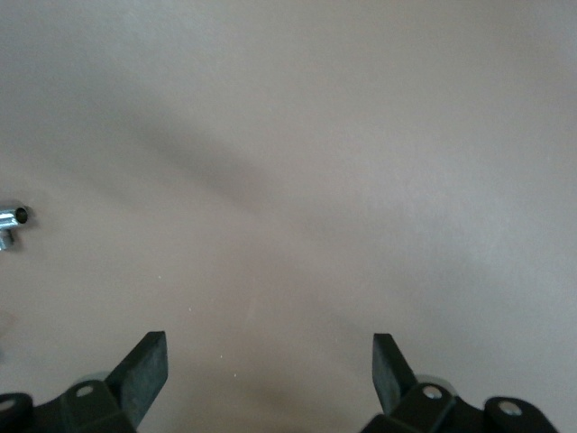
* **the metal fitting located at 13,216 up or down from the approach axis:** Up.
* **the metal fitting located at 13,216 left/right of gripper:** Left.
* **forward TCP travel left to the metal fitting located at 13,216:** 13.5cm.
